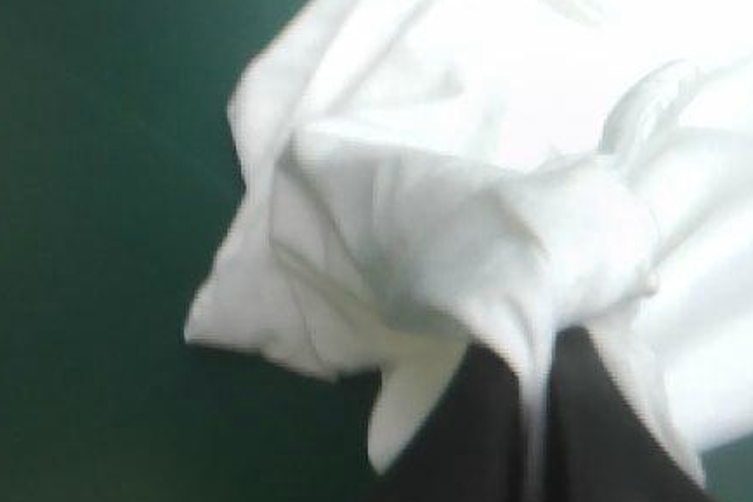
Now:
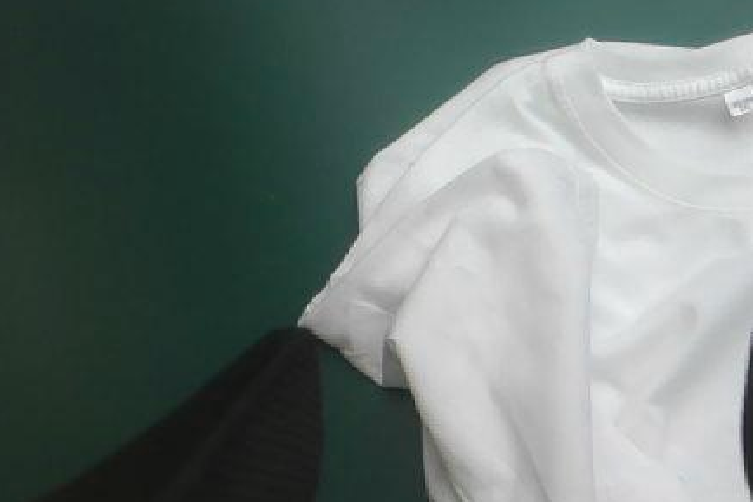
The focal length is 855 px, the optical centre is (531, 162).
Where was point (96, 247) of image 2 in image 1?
out of view
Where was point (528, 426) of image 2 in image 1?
out of view
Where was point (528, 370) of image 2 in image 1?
out of view
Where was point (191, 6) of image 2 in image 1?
out of view
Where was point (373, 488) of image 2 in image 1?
out of view
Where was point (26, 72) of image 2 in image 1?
out of view
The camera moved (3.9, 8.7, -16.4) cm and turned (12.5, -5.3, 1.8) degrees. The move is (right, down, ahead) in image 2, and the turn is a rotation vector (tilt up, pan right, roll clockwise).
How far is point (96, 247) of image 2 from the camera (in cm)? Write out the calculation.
Same point in image 1: out of view, so can't triangulate
Depth: about 41.9 cm
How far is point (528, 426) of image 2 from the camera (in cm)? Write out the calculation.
Same point in image 1: out of view, so can't triangulate
Depth: about 34.0 cm
